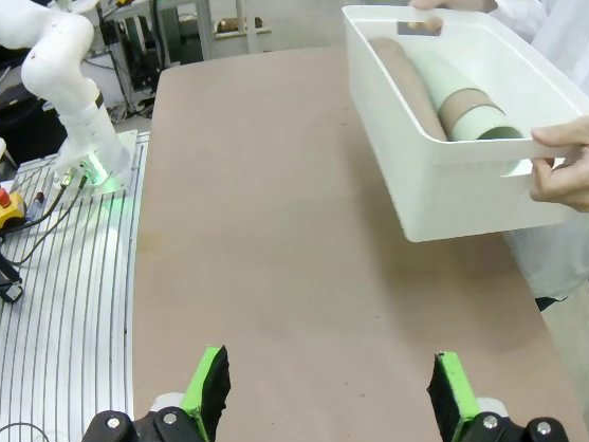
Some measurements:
<question>Which one is more in the foreground, the point at 424,247 or the point at 216,134?</question>
<answer>the point at 424,247</answer>
<question>is the point at 300,66 nearer to camera compared to the point at 504,157</question>
<answer>no</answer>
<question>Give me the depth of the point at 142,151. I need it in metres.</question>
<answer>around 0.974 m</answer>
<question>How far away from the viewer does the point at 52,268 sit in metres?</question>
<answer>around 0.731 m</answer>
<question>camera to the point at 407,100 distance pls
I need it in metres.</question>
<answer>around 0.430 m</answer>
<question>Measure the straight-line distance from the point at 216,134 to the point at 504,157. I need it in metres.</question>
<answer>around 0.595 m</answer>
